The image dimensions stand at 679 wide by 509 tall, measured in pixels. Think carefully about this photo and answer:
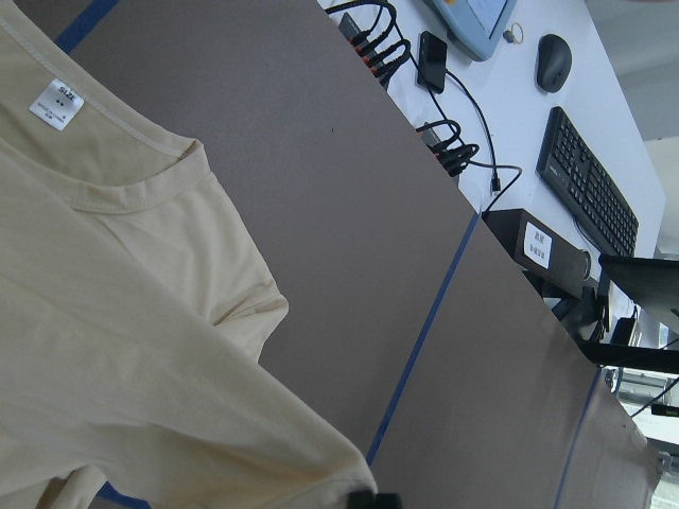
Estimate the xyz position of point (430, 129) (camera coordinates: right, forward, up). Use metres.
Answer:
(0.122, 0.669, 0.173)

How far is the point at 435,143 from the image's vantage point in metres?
0.67

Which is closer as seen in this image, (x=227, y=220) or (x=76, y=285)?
(x=76, y=285)

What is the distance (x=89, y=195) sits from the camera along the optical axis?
31.1 centimetres

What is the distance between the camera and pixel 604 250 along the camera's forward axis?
3.485ft

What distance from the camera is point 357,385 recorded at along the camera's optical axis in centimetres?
46.2

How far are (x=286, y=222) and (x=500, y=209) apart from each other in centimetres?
50.1

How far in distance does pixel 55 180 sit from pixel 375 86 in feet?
0.98

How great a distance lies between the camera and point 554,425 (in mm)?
718

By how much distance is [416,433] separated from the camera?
51.7 cm

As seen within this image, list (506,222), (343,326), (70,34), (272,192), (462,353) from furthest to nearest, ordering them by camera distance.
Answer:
(506,222), (462,353), (343,326), (272,192), (70,34)

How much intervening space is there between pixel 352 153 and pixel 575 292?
1.888 ft

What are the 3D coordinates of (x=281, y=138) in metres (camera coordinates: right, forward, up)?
(-0.048, 0.409, 0.099)

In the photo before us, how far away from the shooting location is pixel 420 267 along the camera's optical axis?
0.52 meters

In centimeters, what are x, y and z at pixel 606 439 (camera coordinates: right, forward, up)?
(45.5, 84.1, -31.2)

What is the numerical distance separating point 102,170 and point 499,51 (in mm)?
701

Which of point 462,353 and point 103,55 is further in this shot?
point 462,353

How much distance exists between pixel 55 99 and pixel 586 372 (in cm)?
80.1

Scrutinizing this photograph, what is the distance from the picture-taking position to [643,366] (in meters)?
0.87

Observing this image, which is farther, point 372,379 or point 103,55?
point 372,379

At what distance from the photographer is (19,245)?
0.727 feet

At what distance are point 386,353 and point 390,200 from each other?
0.15 meters

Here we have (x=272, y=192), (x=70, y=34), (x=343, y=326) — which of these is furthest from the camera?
(x=343, y=326)
